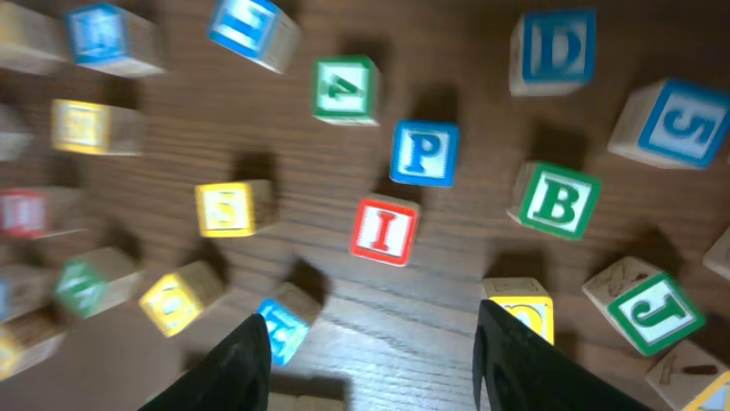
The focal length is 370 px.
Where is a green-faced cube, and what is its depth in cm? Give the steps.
Location: (556, 193)
Opposite edges: (545, 230), (563, 168)
Size in pixels = sqrt((563 - 545)^2 + (230 - 168)^2) = 65 px
Real size: about 3.0 cm
Depth = focal length * real size / size in pixels = 370 * 3.0 / 65 = 17.1 cm
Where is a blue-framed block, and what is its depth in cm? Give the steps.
Location: (427, 138)
Opposite edges: (392, 149), (457, 156)
Size in pixels = sqrt((457 - 392)^2 + (156 - 149)^2) = 65 px
Real size: about 3.2 cm
Depth = focal length * real size / size in pixels = 370 * 3.2 / 65 = 18.2 cm
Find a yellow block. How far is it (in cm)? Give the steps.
Location: (224, 199)
Opposite edges: (223, 183), (227, 236)
Size in pixels = sqrt((227 - 223)^2 + (236 - 183)^2) = 53 px
Real size: about 3.0 cm
Depth = focal length * real size / size in pixels = 370 * 3.0 / 53 = 20.9 cm
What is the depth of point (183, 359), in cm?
26.0
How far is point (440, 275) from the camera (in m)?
0.22
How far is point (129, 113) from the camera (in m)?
0.24
